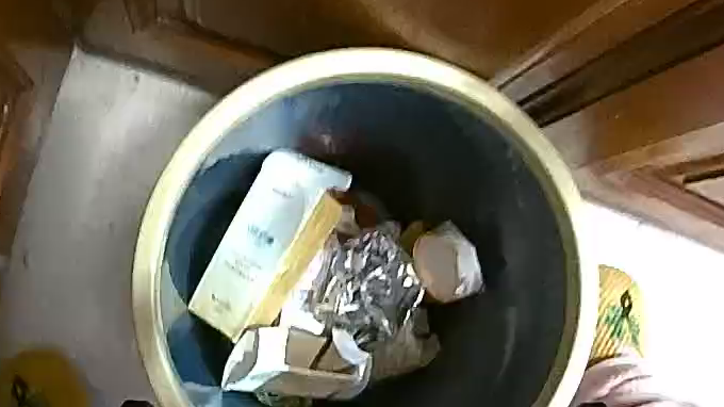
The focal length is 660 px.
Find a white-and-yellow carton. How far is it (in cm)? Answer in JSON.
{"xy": [264, 240], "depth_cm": 42.1}
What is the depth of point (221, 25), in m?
0.37
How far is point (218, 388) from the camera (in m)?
0.41
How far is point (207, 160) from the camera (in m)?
0.31
